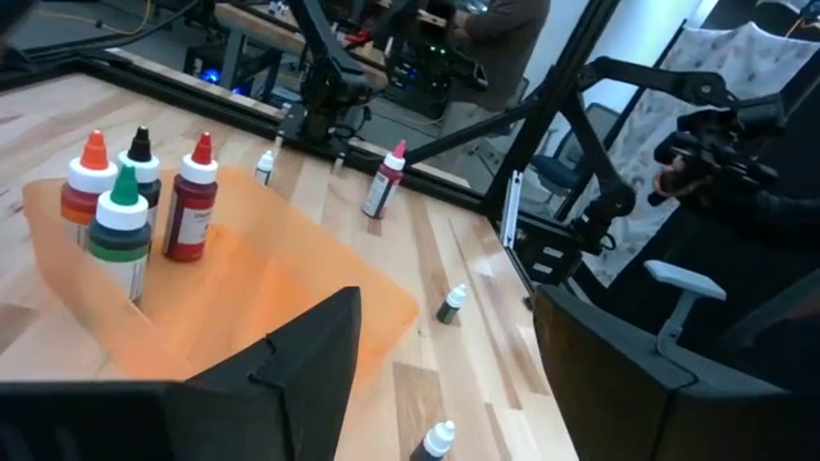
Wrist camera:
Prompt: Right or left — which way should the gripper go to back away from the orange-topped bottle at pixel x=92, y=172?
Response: Right

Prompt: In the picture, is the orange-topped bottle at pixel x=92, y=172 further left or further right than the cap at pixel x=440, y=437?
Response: Left

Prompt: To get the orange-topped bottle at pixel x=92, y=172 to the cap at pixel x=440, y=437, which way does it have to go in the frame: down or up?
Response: Down

